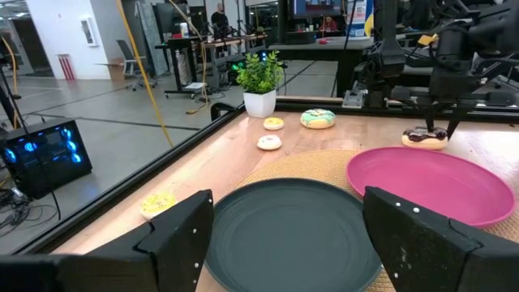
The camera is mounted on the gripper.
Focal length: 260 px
depth from camera, the round black plate at pixel (290, 246) vs the white donut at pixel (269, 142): closer
The vertical direction in the picture that takes the round black plate at pixel (290, 246) to the white donut is up.
In image coordinates, the round black plate at pixel (290, 246) lies on the following side of the gripper: right.
